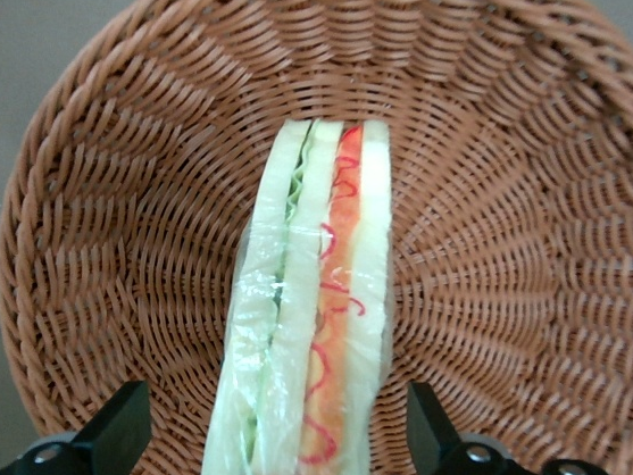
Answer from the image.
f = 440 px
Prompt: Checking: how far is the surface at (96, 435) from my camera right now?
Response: ~4.5in

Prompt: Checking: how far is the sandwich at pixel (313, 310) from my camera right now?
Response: ~5.5in

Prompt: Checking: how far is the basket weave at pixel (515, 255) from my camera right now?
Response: ~8.5in

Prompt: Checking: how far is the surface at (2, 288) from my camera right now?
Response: ~7.1in

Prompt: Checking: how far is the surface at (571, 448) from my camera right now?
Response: ~8.2in

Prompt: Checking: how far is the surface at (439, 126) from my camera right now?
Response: ~8.1in

